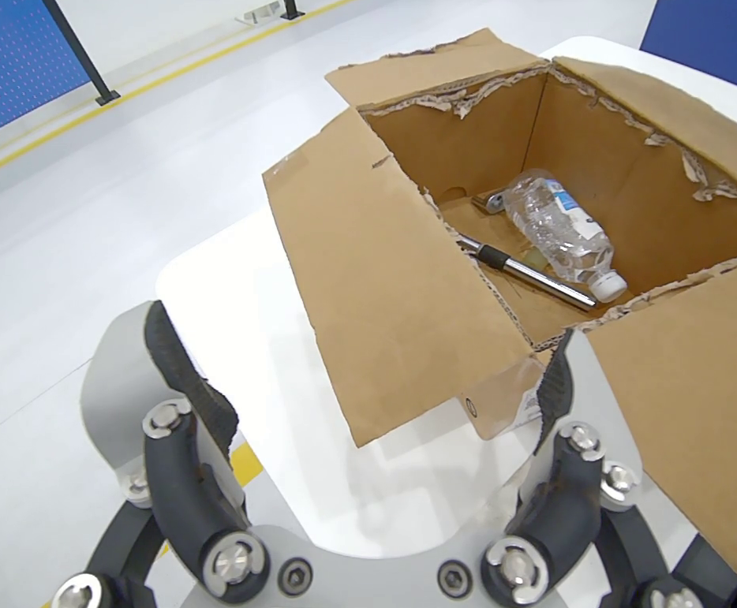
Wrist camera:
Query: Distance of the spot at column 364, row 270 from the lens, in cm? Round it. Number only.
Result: 27
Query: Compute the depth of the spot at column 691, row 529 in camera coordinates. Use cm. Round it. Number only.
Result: 28
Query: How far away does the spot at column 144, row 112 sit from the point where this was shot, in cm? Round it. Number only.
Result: 209
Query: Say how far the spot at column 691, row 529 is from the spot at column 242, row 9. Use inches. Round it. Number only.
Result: 129
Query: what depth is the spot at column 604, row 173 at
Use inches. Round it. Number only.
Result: 15
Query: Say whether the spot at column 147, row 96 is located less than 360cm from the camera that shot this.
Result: Yes.
